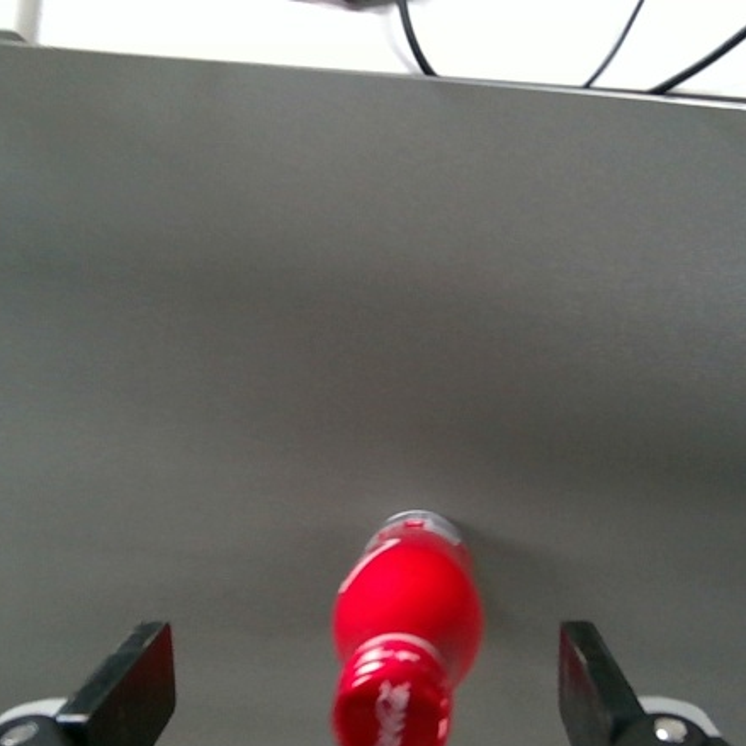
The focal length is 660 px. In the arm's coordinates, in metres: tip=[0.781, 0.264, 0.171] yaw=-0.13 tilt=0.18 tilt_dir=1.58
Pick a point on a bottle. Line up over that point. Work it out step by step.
Bottle: pixel (405, 616)
Spot straight below the gripper: (378, 577)
Gap right in the image ≈ 0.009 m
Gap up in the image ≈ -0.009 m
Image right, in the arm's axes = (cos(yaw), sin(yaw)) = (cos(-0.13), sin(-0.13)) = (0.992, -0.130)
Image up, in the arm's axes = (-sin(yaw), cos(yaw)) = (0.130, 0.992)
Move = gap right × image right + gap up × image up = 0.009 × (0.992, -0.130) + (-0.009) × (0.130, 0.992) = (0.008, -0.010) m
New position = tip + move = (0.781, 0.264) + (0.008, -0.010) = (0.789, 0.254) m
Distance to move = √(0.008² + (-0.010)²) = 0.013 m
Already lined up (within 0.02 m)? 0.013 < 0.02, so yes
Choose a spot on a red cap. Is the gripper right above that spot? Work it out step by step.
Red cap: pixel (395, 695)
Spot straight below the gripper: (378, 577)
Gap right in the image ≈ 0.008 m
Gap up in the image ≈ -0.021 m
Image right, in the arm's axes = (cos(yaw), sin(yaw)) = (cos(-0.13), sin(-0.13)) = (0.992, -0.130)
Image up, in the arm's axes = (-sin(yaw), cos(yaw)) = (0.130, 0.992)
Move = gap right × image right + gap up × image up = 0.008 × (0.992, -0.130) + (-0.021) × (0.130, 0.992) = (0.005, -0.022) m
New position = tip + move = (0.781, 0.264) + (0.005, -0.022) = (0.786, 0.242) m
Distance to move = √(0.005² + (-0.022)²) = 0.023 m
Lined up (within 0.02 m)? 0.023 ≥ 0.02, so no
